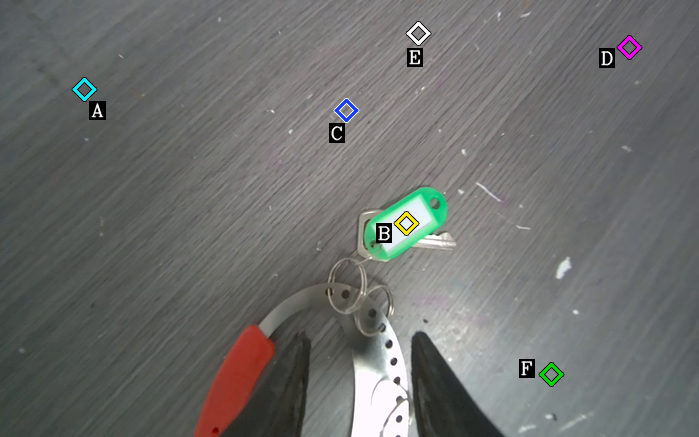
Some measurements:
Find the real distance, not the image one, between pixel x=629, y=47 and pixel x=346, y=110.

Estimated: 18.8 centimeters.

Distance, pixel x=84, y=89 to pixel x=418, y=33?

Roughly 18.2 centimeters.

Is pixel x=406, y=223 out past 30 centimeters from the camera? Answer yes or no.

no

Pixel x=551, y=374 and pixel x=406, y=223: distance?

About 10.6 centimeters.

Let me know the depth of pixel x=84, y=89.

The camera is 12.5 centimeters from pixel x=84, y=89.

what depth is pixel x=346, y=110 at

It's about 13.6 centimeters away.

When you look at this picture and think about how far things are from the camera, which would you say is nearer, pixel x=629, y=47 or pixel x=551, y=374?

It looks like pixel x=551, y=374 is nearer.

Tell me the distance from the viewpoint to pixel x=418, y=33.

Roughly 14.5 centimeters.

